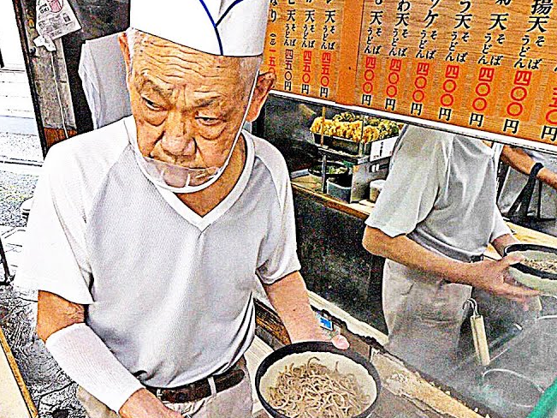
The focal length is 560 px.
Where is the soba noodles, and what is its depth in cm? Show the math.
Pixel: (317, 394)
Opposite edges: (269, 388), (366, 399)
Size in pixels = sqrt((366 - 269)^2 + (399 - 388)^2) = 98 px
Real size: about 14.7 cm
Depth = focal length * real size / size in pixels = 560 * 14.7 / 98 = 84.0 cm
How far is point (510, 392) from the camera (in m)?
1.080
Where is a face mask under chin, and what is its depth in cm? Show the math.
Pixel: (186, 173)
Opposite edges: (150, 181), (240, 137)
Size in pixels = sqrt((240 - 150)^2 + (181 - 137)^2) = 100 px
Real size: about 13.5 cm
Depth = focal length * real size / size in pixels = 560 * 13.5 / 100 = 75.6 cm
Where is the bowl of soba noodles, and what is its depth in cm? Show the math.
Pixel: (317, 389)
Opposite edges: (256, 383), (377, 395)
Size in pixels = sqrt((377 - 256)^2 + (395 - 383)^2) = 122 px
Real size: about 18.4 cm
Depth = focal length * real size / size in pixels = 560 * 18.4 / 122 = 84.5 cm
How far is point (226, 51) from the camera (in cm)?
66.1
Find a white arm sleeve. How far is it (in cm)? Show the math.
Pixel: (92, 365)
Opposite edges: (56, 331), (128, 397)
Size in pixels = sqrt((128 - 56)^2 + (397 - 331)^2) = 98 px
Real size: about 13.9 cm
Depth = focal length * real size / size in pixels = 560 * 13.9 / 98 = 79.4 cm
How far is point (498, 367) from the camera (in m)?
1.109
